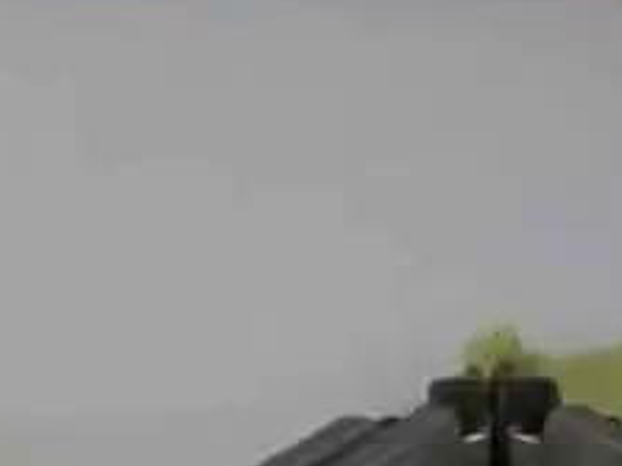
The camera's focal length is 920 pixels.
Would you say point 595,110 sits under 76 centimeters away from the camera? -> yes
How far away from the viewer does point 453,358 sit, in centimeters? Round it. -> The depth is 26 centimeters.
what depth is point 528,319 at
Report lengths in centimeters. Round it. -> Close to 27 centimeters.
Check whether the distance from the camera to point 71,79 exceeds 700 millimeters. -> no
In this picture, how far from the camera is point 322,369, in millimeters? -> About 259 millimeters.
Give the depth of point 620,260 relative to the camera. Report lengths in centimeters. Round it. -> That's 30 centimeters.
